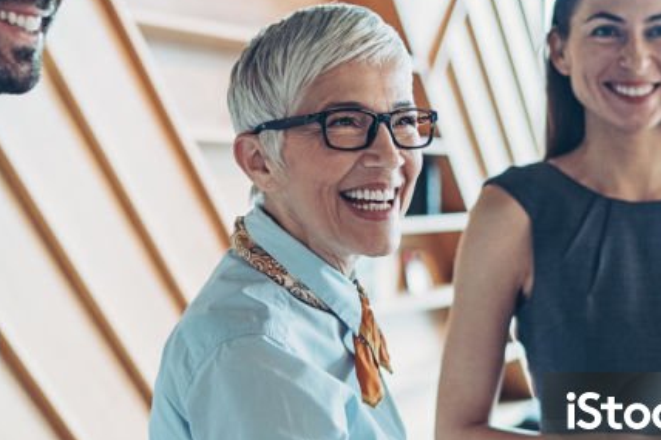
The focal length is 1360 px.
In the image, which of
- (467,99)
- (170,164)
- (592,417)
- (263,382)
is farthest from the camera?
(467,99)

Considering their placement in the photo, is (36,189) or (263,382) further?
(36,189)

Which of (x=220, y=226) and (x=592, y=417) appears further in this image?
(x=220, y=226)

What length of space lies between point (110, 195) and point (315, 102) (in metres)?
1.32

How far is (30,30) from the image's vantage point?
4.85 feet

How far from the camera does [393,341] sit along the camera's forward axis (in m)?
4.27

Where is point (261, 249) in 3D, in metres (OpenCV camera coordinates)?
(-0.08, 0.03, 1.53)

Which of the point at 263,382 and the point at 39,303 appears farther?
the point at 39,303

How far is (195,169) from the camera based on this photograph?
10.1ft

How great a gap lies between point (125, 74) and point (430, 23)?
6.16ft

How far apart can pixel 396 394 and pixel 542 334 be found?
2.39 m

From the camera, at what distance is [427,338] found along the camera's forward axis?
4544 millimetres

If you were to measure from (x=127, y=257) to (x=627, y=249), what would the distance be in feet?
4.41

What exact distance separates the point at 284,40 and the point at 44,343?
1163 millimetres

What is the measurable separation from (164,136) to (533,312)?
4.53 ft

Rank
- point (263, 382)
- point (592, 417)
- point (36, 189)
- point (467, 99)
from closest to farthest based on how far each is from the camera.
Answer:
point (263, 382)
point (592, 417)
point (36, 189)
point (467, 99)

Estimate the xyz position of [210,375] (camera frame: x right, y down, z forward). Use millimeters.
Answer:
(-122, 160, 1391)

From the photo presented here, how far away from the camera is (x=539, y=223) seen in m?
1.85

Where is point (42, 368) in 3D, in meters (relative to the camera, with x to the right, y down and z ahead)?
(-0.54, 0.28, 2.55)

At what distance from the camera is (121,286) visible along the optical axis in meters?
2.83

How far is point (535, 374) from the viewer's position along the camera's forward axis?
1.89 m

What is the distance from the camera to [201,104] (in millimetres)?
3397

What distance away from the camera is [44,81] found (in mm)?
2626
